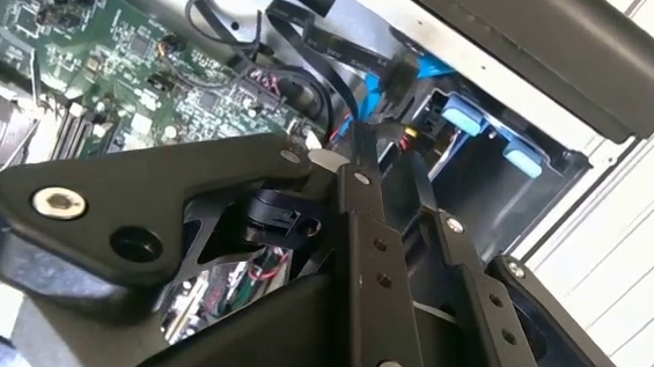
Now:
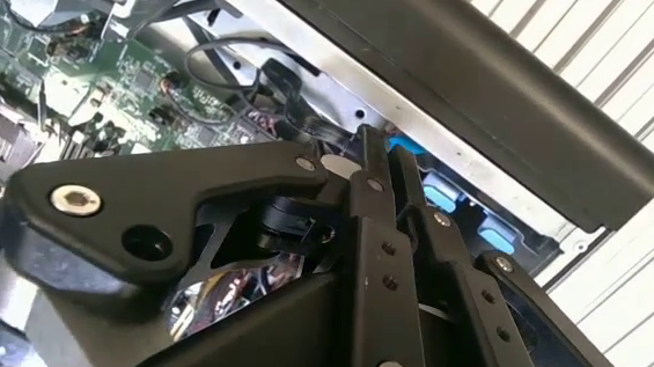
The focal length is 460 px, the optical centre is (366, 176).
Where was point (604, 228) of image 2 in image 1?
[634, 137]
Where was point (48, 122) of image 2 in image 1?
[42, 97]
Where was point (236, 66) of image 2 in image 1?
[234, 27]
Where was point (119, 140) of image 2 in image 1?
[118, 112]
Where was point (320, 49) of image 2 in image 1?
out of view
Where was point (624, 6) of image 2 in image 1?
out of view
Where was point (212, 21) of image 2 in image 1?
out of view
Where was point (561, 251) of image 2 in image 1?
[590, 166]
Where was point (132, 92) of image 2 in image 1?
[128, 59]
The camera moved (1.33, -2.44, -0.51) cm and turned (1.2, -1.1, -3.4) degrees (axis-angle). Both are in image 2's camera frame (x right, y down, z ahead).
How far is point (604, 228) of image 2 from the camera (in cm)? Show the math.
Match in image 1: (634, 137)
Lens distortion: small
With the camera's turn undone = (634, 137) rotated by (-1.2, 1.1, 3.4) degrees = (647, 163)
Shift in y = 163 - 228 = -65 px
Pixels from centre = 163 - 176 = -13 px
Depth = (focal length · move down - pixels from centre · move ahead) / shift = (460 · (-2.44) - (-13) · (-0.51)) / (-65) = (-1122.4 - 6.63) / (-65) = -1129.03 / (-65) = 17.4 cm
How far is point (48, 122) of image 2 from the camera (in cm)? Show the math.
Match in image 1: (42, 97)
Lens distortion: small
With the camera's turn undone = (42, 97) rotated by (-1.2, 1.1, 3.4) degrees = (61, 89)
Shift in y = 89 - 122 = -33 px
Pixels from centre = 89 - 176 = -87 px
Depth = (focal length · move down - pixels from centre · move ahead) / shift = (460 · (-2.44) - (-87) · (-0.51)) / (-33) = (-1122.4 - 44.37) / (-33) = -1166.77 / (-33) = 35.4 cm
